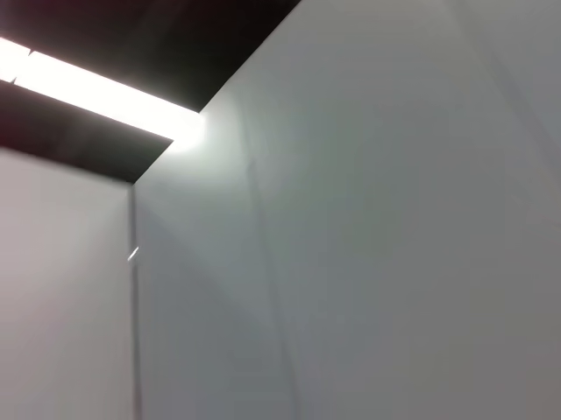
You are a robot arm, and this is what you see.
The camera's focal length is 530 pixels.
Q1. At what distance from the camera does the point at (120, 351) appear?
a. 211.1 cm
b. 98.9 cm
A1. b

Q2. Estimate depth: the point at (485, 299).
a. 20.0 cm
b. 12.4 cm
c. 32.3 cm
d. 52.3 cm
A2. d

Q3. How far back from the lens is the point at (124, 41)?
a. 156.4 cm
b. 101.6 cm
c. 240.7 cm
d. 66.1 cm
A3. c

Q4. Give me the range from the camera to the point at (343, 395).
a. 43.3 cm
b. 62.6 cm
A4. b

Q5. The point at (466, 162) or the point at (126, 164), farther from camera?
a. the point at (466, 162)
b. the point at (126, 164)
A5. b

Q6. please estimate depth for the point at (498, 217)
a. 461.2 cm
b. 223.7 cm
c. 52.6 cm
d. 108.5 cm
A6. c

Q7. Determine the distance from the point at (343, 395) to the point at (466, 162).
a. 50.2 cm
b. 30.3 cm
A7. b

